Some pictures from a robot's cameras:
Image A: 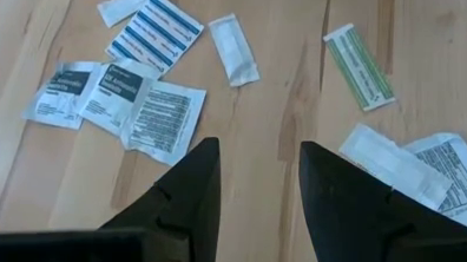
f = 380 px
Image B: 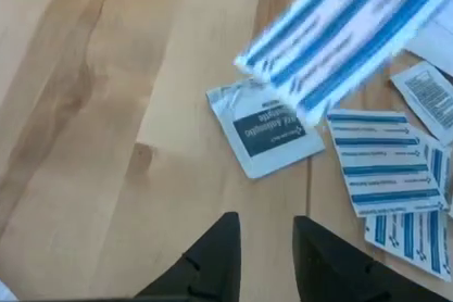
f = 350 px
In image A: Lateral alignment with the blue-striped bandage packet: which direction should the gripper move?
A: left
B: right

A

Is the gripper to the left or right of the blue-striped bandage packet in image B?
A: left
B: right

A

